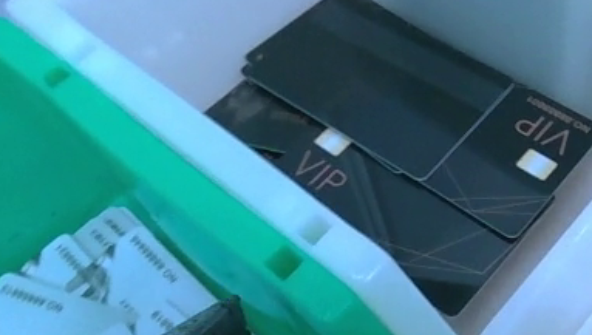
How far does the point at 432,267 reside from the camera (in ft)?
0.660

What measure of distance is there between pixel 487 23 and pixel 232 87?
9.9cm

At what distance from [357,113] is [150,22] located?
0.072 meters

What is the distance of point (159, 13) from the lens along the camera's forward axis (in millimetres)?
234

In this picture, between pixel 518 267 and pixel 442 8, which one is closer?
pixel 518 267

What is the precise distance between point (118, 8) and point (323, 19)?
79mm

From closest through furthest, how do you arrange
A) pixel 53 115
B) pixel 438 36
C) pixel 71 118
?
1. pixel 71 118
2. pixel 53 115
3. pixel 438 36

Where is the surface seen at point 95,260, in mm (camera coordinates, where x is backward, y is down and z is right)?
(-241, 32, -66)

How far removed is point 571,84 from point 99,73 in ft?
0.465

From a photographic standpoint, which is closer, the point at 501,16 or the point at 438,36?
the point at 501,16

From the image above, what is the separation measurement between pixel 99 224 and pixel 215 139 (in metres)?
0.102

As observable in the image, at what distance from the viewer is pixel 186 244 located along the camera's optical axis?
214 millimetres

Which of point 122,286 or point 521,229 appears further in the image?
point 122,286

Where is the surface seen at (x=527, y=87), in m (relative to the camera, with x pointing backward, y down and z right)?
(-0.228, -0.029, 0.081)

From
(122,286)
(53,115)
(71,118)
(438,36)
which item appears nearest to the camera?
(71,118)

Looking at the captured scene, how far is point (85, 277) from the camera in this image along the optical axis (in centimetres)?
23.7

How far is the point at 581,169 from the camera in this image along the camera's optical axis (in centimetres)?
21.0

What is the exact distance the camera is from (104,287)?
0.232 meters

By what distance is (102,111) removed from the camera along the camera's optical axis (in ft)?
0.601

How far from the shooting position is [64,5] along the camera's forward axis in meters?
0.213

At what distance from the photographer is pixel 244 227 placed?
0.503 feet

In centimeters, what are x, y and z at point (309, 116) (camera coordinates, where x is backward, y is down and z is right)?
(-24.4, -1.8, 0.6)

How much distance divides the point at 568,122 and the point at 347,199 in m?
0.079
